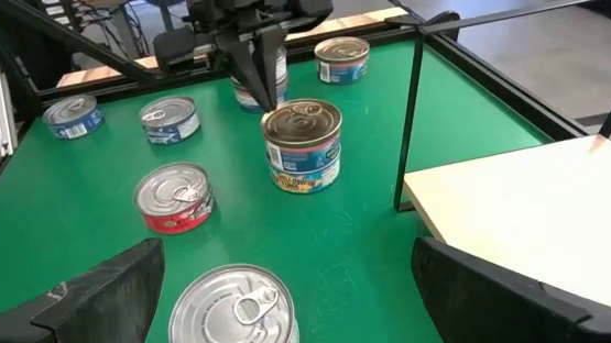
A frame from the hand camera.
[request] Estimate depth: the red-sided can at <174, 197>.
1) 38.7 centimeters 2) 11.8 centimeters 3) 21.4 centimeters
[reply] 1
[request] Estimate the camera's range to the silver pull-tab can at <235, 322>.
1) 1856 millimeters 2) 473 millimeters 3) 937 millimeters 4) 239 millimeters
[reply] 4
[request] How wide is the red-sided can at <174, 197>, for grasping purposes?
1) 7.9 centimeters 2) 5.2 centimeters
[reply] 1
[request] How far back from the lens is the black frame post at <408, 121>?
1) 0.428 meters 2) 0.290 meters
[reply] 2
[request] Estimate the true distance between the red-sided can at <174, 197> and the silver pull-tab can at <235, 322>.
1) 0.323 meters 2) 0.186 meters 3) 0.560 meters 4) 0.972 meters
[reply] 2
